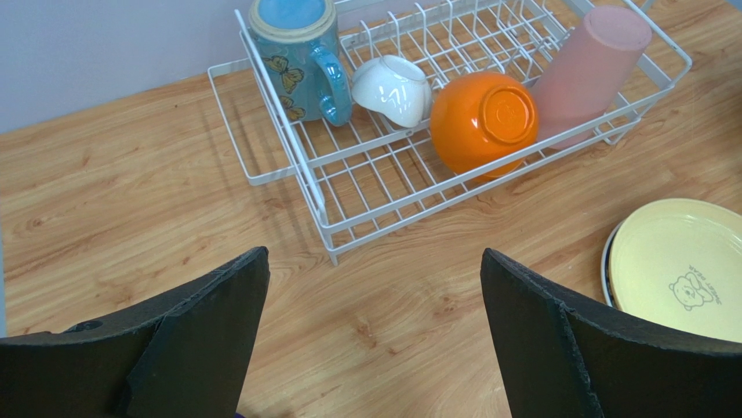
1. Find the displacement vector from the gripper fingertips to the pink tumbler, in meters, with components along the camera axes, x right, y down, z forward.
(0.197, -0.142, 0.215)
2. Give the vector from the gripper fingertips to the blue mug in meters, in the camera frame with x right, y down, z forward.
(-0.077, -0.193, 0.197)
